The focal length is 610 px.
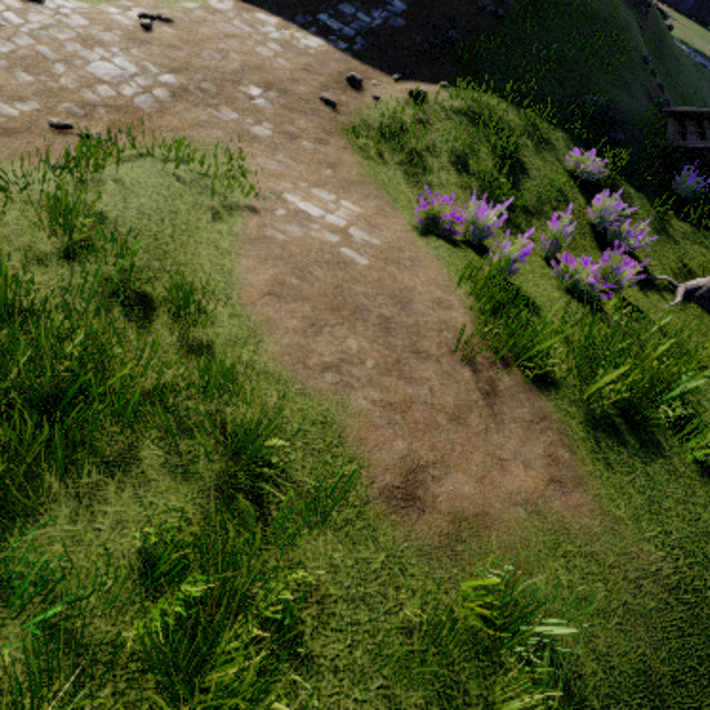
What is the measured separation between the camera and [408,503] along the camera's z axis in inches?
170

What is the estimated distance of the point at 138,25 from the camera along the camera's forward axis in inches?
357

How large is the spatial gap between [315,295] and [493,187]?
466 cm

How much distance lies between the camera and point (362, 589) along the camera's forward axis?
12.5 ft

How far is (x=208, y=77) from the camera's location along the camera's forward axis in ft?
28.6

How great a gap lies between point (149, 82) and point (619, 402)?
7244 mm

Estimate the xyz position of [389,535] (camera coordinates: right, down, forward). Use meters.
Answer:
(0.22, 1.15, 4.12)

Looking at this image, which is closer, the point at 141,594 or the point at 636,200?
the point at 141,594

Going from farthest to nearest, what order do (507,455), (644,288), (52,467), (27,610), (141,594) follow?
(644,288) → (507,455) → (52,467) → (141,594) → (27,610)

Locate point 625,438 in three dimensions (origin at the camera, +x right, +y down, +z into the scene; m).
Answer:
(2.43, 0.72, 5.57)

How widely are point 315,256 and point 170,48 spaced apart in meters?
5.28

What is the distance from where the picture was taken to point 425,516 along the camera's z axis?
170 inches

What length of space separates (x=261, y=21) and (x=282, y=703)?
10.7m

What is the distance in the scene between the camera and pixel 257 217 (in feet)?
20.5

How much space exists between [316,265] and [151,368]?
213 cm

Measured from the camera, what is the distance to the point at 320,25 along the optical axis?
35.8ft

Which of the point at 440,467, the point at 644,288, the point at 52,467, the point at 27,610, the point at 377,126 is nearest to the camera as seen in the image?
the point at 27,610

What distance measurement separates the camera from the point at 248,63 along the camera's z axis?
9293 mm

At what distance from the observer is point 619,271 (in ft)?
26.5

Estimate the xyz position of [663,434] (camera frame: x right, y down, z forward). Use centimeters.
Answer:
(287, 71, 577)

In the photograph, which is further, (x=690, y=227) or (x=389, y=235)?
(x=690, y=227)

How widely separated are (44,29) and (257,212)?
4.89m

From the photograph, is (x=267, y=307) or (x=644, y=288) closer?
(x=267, y=307)
